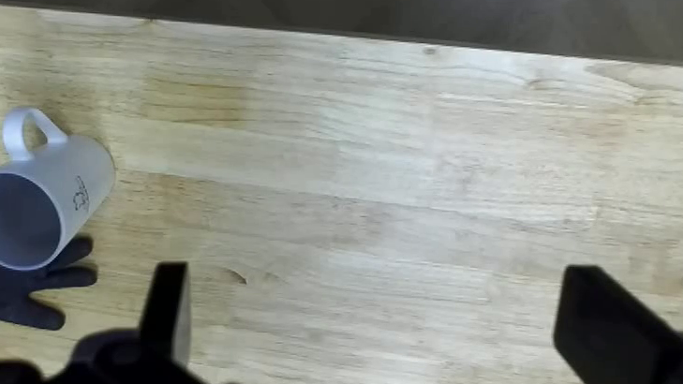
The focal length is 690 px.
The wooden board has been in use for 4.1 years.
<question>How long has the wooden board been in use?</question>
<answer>4.1 years</answer>
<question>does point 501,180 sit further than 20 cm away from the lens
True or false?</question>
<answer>true</answer>
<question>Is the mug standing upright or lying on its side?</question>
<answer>The mug appears to be lying on its side, with its open end facing the lower left.</answer>
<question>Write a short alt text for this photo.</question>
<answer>A mug and a black glove-like item at the left of a light wooden surface, seen between two dark gripper fingers.</answer>
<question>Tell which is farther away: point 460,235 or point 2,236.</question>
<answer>That would be point 460,235.</answer>
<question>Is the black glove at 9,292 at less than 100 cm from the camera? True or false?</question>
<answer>true</answer>
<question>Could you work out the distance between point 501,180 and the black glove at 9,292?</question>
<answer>It comes to 48.5 cm.</answer>
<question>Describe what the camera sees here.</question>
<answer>A pale wooden surface fills most of the view, with a dark strip running along the top. At the left edge, a white mug with a dark interior and a small printed design lies beside a black, glove-like object. Dark gripper fingers show at the bottom left and bottom right.</answer>
